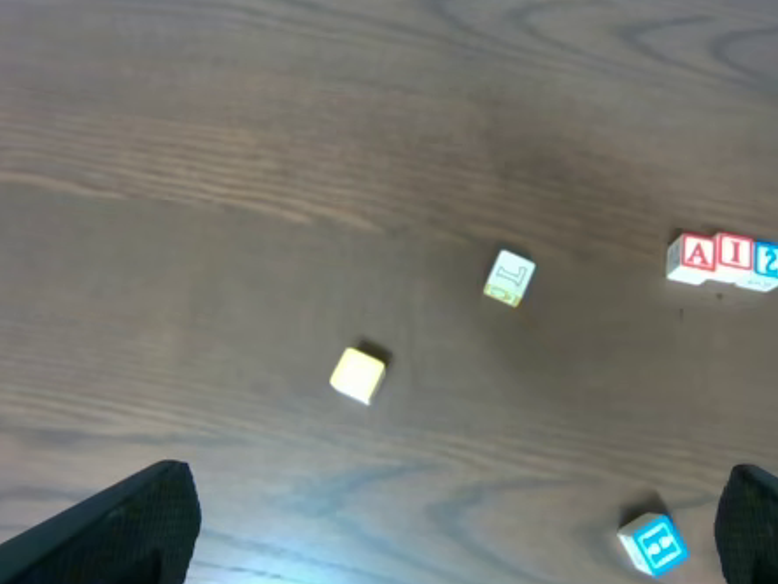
> If motion from the pale block located at x=356, y=376's position to the red-lettered block located at x=691, y=253's position continued one more equal step, would it end up to the right or left of the red-lettered block located at x=691, y=253?
right
> If a line-scan sensor read this frame column by column starting from the right edge, which would it capture first, the red-lettered block located at x=691, y=253 or the pale block located at x=356, y=376?
the red-lettered block
